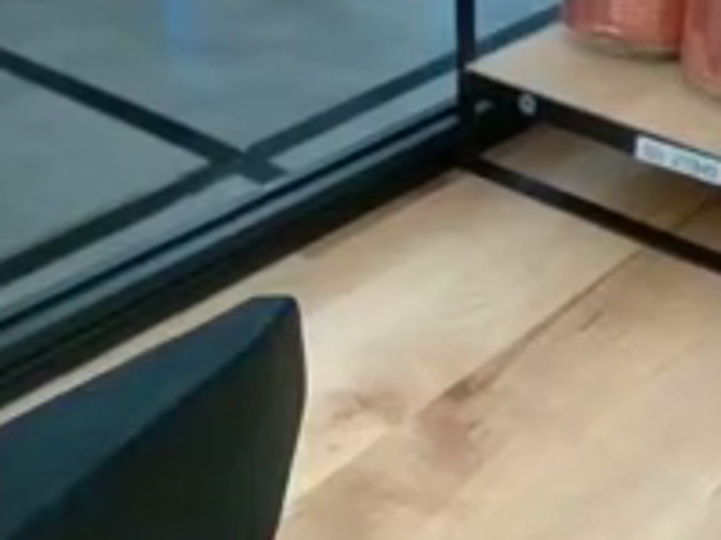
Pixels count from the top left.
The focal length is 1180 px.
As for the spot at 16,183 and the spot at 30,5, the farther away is the spot at 30,5.
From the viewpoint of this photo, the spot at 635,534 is 29.9 cm away.
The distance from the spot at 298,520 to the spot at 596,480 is 7.8 cm.
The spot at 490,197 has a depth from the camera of 45.1 cm.
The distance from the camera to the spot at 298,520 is 31.6 cm.
